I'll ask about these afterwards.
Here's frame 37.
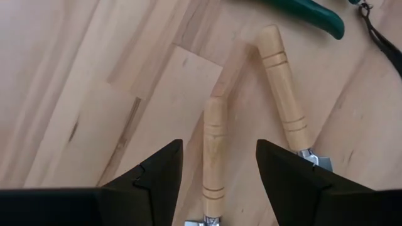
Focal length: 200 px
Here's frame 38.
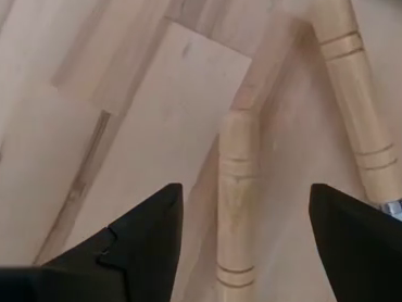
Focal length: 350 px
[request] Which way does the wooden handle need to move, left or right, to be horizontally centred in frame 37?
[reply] Left.
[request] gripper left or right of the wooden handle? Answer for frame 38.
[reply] Left.
